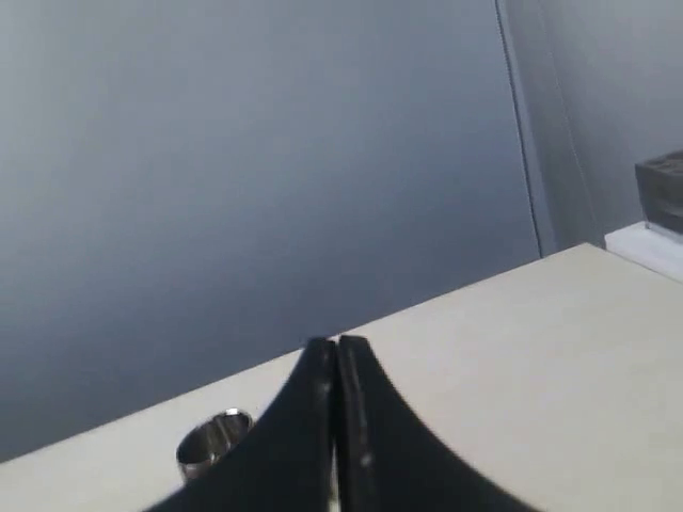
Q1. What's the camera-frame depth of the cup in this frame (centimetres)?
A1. 47.2 centimetres

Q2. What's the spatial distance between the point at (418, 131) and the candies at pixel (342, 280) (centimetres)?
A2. I don't see the candies anywhere in the frame.

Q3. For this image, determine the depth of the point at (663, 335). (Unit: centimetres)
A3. 48.7 centimetres

